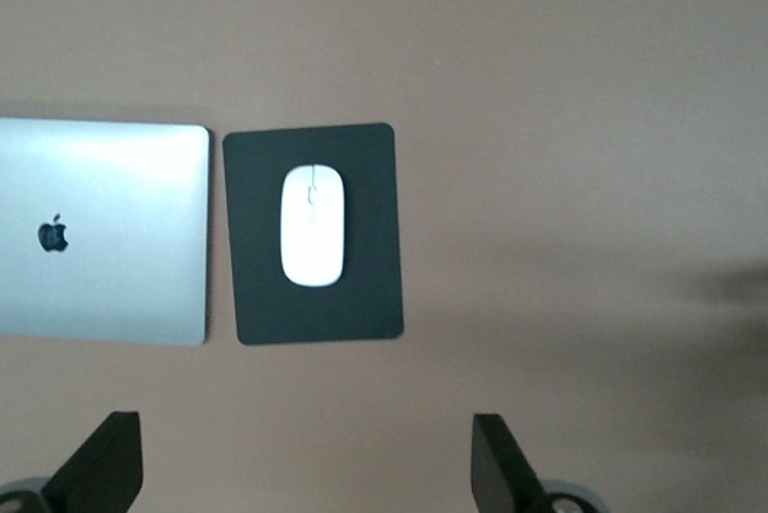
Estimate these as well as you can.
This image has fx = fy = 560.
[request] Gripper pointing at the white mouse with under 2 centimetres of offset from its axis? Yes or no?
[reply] No
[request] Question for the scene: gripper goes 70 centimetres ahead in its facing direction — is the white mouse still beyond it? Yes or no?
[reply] No
